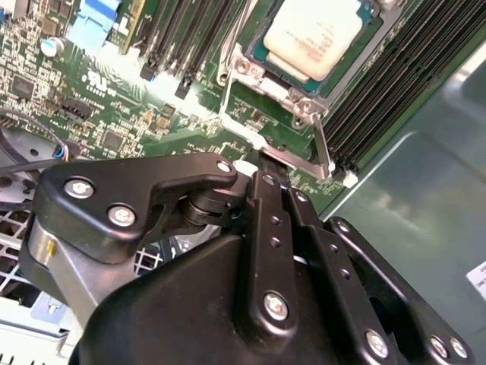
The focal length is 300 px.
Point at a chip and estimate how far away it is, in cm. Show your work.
Position in the image: (20, 87)
Endpoints: (18, 97), (26, 79)
Size in pixels = √((26 - 18)² + (97 - 79)²) = 20 px
Actual size ≈ 1.2 cm
Distance from the camera = focal length · actual size / size in pixels = 300 · 1.2 / 20 = 18.0 cm
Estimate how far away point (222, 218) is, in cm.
11.4
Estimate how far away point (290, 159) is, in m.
0.159
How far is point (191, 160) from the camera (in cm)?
10.8
